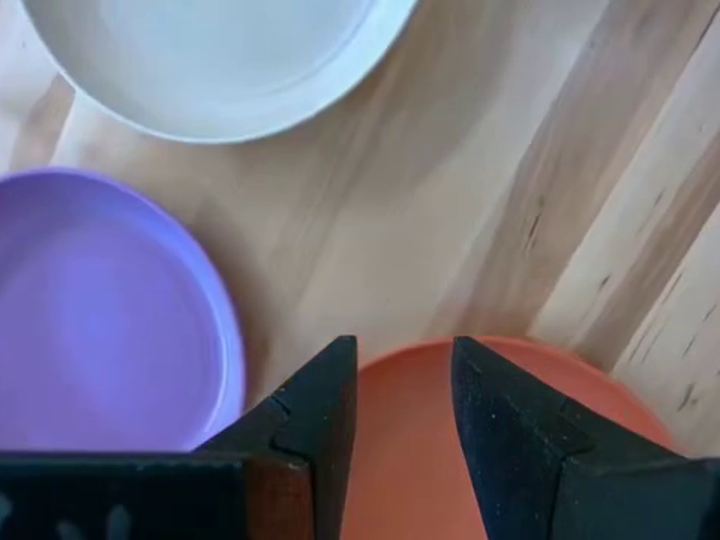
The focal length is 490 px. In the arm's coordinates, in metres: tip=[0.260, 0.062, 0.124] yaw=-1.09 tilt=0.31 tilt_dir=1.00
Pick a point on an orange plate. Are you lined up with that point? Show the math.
Orange plate: at (411, 501)
Spot straight below the gripper: (431, 291)
Gap right in the image ≈ -0.009 m
Gap up in the image ≈ -0.113 m
Image right, in the arm's axes = (cos(yaw), sin(yaw)) = (cos(-1.09), sin(-1.09)) = (0.462, -0.887)
Image up, in the arm's axes = (-sin(yaw), cos(yaw)) = (0.887, 0.462)
Move = gap right × image right + gap up × image up = -0.009 × (0.462, -0.887) + (-0.113) × (0.887, 0.462) = (-0.104, -0.044) m
New position = tip + move = (0.260, 0.062) + (-0.104, -0.044) = (0.156, 0.018) m
Distance to move = √((-0.104)² + (-0.044)²) = 0.113 m
Lined up (within 0.02 m)? 0.113 ≥ 0.02, so no
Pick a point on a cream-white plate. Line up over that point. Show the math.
Cream-white plate: at (210, 69)
Spot straight below the gripper: (431, 291)
Gap right in the image ≈ -0.110 m
Gap up in the image ≈ 0.111 m
Image right, in the arm's axes = (cos(yaw), sin(yaw)) = (cos(-1.09), sin(-1.09)) = (0.462, -0.887)
Image up, in the arm's axes = (-sin(yaw), cos(yaw)) = (0.887, 0.462)
Move = gap right × image right + gap up × image up = -0.110 × (0.462, -0.887) + 0.111 × (0.887, 0.462) = (0.048, 0.149) m
New position = tip + move = (0.260, 0.062) + (0.048, 0.149) = (0.308, 0.211) m
Distance to move = √(0.048² + 0.149²) = 0.157 m
Lined up already (within 0.02 m)? 0.157 ≥ 0.02, so no
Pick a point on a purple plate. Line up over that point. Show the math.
Purple plate: at (74, 351)
Spot straight below the gripper: (431, 291)
Gap right in the image ≈ -0.200 m
Gap up in the image ≈ -0.037 m
Image right, in the arm's axes = (cos(yaw), sin(yaw)) = (cos(-1.09), sin(-1.09)) = (0.462, -0.887)
Image up, in the arm's axes = (-sin(yaw), cos(yaw)) = (0.887, 0.462)
Move = gap right × image right + gap up × image up = -0.200 × (0.462, -0.887) + (-0.037) × (0.887, 0.462) = (-0.125, 0.160) m
New position = tip + move = (0.260, 0.062) + (-0.125, 0.160) = (0.135, 0.222) m
Distance to move = √((-0.125)² + 0.160²) = 0.203 m
Lined up already (within 0.02 m)? 0.203 ≥ 0.02, so no
